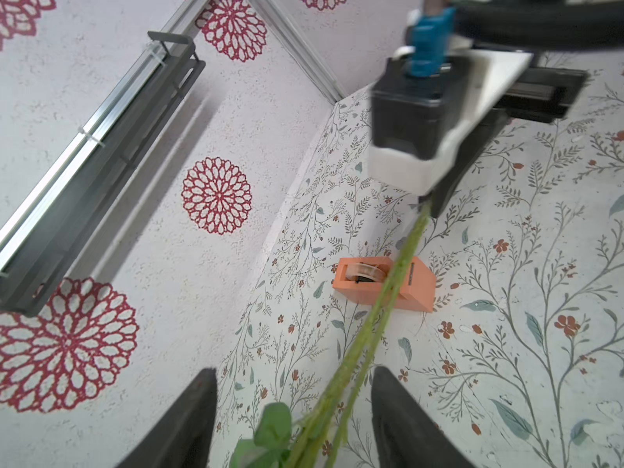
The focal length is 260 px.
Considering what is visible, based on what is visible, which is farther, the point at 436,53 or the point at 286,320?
the point at 286,320

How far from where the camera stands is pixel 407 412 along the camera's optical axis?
7.2 cm

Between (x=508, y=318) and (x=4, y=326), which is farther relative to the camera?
(x=4, y=326)

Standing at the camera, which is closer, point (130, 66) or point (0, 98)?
point (0, 98)

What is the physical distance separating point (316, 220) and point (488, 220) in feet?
1.076

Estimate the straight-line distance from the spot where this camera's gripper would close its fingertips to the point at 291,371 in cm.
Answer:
36.6

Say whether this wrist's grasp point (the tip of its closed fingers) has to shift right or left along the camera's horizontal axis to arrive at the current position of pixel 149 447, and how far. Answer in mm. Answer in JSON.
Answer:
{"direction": "left", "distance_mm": 33}

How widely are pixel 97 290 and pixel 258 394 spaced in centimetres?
33.4

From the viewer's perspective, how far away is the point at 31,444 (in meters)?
0.390

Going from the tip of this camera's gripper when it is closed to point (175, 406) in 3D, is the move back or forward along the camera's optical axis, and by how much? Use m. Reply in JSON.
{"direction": "back", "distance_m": 0.022}

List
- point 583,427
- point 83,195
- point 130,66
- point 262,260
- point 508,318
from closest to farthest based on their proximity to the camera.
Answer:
point 583,427 < point 508,318 < point 83,195 < point 130,66 < point 262,260

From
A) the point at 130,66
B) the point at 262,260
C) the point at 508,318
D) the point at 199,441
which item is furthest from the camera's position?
the point at 262,260

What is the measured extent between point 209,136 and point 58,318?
1.389 ft

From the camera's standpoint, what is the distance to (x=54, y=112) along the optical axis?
40.8 cm

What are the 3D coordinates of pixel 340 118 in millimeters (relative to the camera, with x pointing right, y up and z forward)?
(76, 301, 731)

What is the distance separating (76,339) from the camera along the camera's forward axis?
1.414 ft

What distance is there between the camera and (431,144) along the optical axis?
0.312ft

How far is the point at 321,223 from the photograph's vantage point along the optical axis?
0.558 meters

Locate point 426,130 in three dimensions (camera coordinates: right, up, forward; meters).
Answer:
(0.039, 0.034, 0.092)

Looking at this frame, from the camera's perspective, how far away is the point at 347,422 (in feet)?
1.042

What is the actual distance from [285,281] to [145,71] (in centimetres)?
44.9

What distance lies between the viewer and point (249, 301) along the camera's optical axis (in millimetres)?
608

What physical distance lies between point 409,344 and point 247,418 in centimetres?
30.8

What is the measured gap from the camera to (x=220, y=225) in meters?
0.596

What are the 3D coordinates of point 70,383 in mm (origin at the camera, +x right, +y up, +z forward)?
(-407, -236, 423)

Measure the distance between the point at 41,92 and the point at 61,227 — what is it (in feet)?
0.769

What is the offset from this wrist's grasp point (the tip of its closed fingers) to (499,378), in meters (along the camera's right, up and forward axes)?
(0.175, -0.074, 0.153)
